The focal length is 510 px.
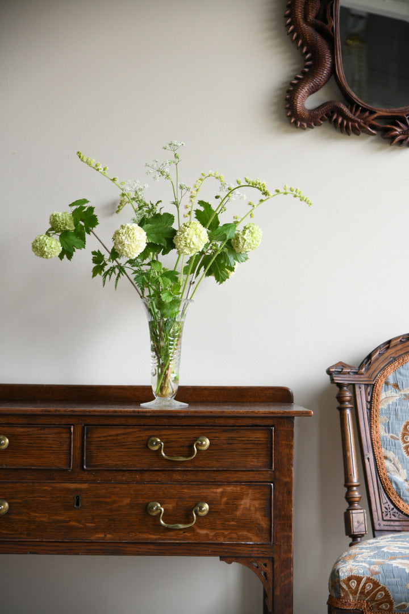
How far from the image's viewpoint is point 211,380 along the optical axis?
1.76m

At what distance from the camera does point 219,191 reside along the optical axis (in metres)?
1.70

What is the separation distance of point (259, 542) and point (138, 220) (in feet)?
3.17

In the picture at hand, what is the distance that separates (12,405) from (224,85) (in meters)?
1.30

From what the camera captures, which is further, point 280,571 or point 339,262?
point 339,262

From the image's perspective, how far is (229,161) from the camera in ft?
5.93

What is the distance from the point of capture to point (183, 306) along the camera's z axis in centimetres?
154

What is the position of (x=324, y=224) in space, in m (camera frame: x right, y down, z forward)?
(0.43, -0.29, 1.79)

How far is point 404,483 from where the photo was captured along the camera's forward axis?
1513 millimetres

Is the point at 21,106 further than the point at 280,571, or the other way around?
the point at 21,106

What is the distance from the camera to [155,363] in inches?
58.5

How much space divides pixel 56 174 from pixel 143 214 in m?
0.48

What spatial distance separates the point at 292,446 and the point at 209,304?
2.09ft

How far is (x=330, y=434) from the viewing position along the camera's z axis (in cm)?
174

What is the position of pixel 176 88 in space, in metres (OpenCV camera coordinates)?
(-0.10, -0.79, 1.83)

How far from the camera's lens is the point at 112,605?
5.64ft

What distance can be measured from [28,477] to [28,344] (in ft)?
1.93

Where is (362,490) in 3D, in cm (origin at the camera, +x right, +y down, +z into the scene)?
(53, 62, 171)

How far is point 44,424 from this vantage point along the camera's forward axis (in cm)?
134

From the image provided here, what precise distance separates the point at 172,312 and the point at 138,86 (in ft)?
3.01
